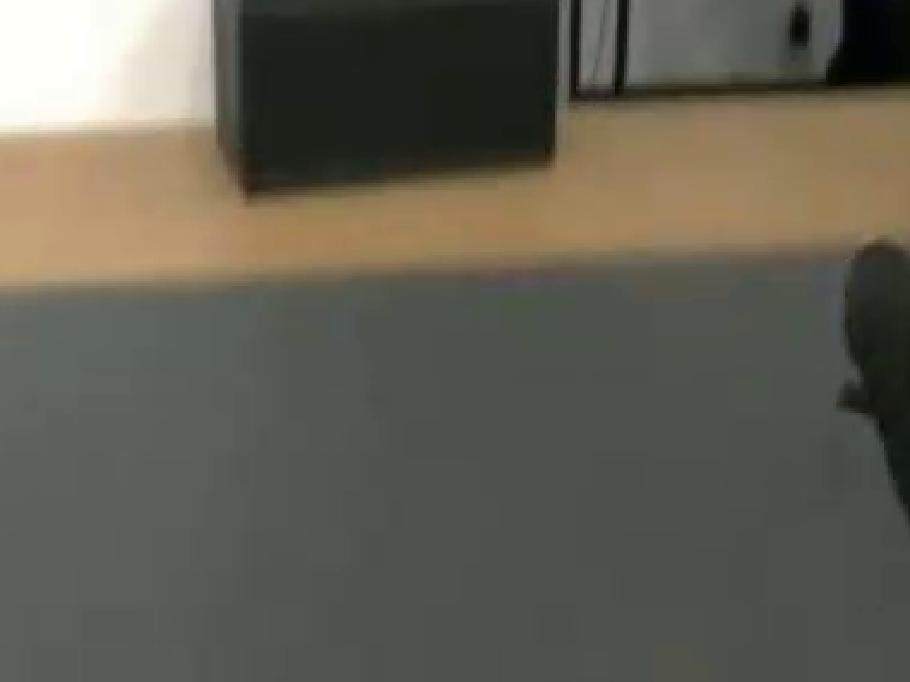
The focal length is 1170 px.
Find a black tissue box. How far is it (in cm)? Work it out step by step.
Location: (406, 70)
Edges: (217, 76), (557, 58)
Span in pixels = sqrt((557 - 217)**2 + (76 - 58)**2) = 340 px
Physical span ~ 20.9 cm
Distance = focal length * physical span / span in pixels = 1170 * 20.9 / 340 = 71.9 cm
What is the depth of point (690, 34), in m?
3.041
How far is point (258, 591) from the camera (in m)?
0.382
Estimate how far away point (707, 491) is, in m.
0.426
